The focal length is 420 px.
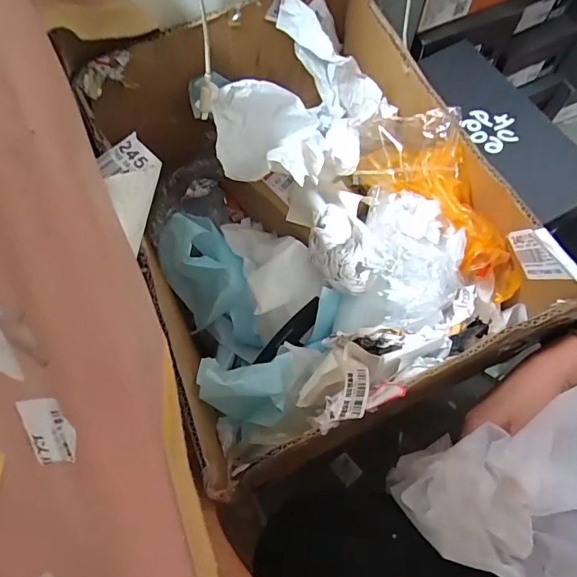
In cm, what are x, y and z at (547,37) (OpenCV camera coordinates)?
(45.6, -43.7, 81.6)

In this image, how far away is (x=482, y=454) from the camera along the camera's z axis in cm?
37.1

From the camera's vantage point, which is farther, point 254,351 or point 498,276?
point 254,351

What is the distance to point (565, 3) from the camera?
0.80 meters

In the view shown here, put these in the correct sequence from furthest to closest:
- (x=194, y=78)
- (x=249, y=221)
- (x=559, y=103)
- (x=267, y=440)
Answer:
1. (x=559, y=103)
2. (x=249, y=221)
3. (x=194, y=78)
4. (x=267, y=440)

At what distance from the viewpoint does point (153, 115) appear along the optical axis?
51.6 cm

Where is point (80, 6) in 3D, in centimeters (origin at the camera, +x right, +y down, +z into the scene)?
(-18.1, -24.1, 38.5)

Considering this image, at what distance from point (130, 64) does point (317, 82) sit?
20.3 centimetres

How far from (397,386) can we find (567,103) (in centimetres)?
88.5

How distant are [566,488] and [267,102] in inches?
18.23

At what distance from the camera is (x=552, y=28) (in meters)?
0.81

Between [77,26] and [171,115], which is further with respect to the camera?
[171,115]

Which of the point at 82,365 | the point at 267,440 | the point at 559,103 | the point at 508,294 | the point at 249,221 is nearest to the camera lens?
the point at 82,365

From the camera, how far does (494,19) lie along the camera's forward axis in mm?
673

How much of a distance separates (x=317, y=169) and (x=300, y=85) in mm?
172

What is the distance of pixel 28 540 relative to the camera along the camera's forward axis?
78mm

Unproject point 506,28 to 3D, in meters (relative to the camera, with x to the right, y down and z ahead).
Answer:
(0.321, -0.381, 0.683)

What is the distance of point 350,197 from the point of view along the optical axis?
45.9 cm

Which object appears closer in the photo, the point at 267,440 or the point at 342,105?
the point at 267,440

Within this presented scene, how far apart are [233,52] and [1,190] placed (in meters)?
0.43

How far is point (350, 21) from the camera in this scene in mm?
546

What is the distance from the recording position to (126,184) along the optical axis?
213 mm

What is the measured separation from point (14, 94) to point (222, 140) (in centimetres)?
25.3
